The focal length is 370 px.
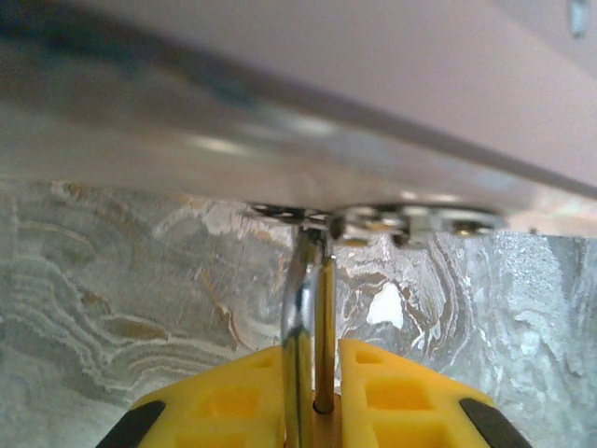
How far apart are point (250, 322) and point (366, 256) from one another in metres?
0.05

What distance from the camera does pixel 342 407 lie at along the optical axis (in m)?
0.06

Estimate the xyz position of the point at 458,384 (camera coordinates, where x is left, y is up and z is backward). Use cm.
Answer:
(-2.9, -3.0, -6.8)

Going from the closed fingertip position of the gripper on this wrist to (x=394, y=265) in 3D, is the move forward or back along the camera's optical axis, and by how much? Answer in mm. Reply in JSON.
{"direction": "forward", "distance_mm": 56}

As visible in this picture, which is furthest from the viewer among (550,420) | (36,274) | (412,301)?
(550,420)

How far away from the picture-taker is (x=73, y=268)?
0.09m

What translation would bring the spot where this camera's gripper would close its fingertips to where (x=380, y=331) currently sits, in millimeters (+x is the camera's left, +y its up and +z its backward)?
(-29, -8, -53)

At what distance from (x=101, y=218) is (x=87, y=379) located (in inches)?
1.55

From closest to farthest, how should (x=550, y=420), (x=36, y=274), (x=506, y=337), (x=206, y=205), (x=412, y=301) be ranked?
(x=36, y=274)
(x=206, y=205)
(x=412, y=301)
(x=506, y=337)
(x=550, y=420)

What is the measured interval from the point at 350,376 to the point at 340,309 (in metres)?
0.06

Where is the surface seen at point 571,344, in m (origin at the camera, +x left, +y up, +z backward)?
(-0.190, -0.085, -0.256)

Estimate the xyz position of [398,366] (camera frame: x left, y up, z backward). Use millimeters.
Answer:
(-20, -29, -74)

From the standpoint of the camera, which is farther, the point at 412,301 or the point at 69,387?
the point at 412,301

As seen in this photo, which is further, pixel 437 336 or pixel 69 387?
pixel 437 336

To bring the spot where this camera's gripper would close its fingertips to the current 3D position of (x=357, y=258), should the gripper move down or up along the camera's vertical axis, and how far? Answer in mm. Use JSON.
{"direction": "up", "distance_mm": 22}

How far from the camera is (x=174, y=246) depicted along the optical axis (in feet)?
0.33

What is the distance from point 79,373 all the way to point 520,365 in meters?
0.23

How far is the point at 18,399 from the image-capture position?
0.08 metres

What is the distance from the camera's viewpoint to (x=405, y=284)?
0.503ft

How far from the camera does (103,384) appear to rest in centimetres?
9.0

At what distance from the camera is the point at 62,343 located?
85 mm

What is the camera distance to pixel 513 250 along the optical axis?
8.04 inches

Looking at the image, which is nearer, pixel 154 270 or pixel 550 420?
pixel 154 270

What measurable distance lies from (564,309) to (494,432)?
248 mm

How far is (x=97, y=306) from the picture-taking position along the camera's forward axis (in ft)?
0.29

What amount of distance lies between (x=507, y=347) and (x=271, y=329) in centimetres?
15.8

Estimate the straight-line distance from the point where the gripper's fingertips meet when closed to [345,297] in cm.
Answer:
4.5
